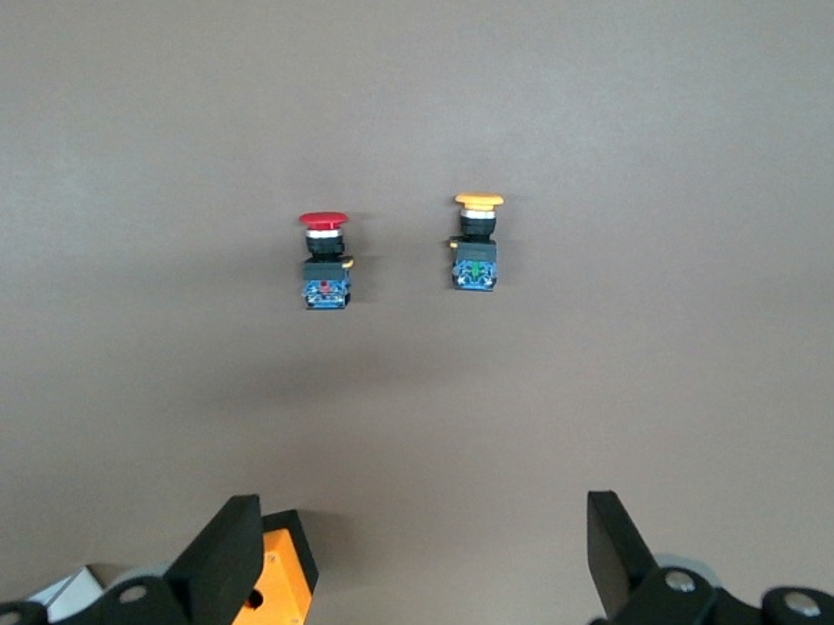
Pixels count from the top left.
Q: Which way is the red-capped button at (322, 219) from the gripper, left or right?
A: left
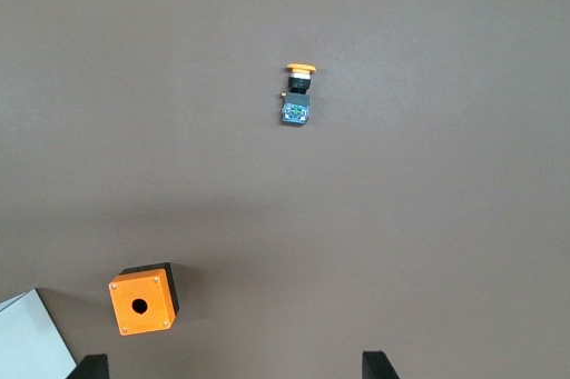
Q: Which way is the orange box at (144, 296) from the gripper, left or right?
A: left
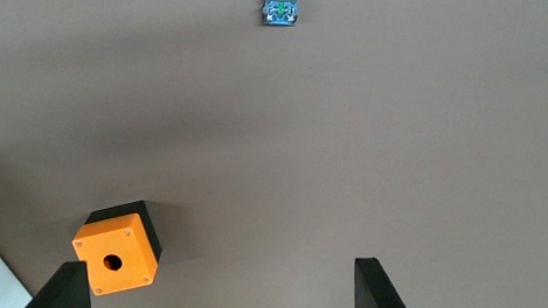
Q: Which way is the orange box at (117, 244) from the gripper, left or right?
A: left
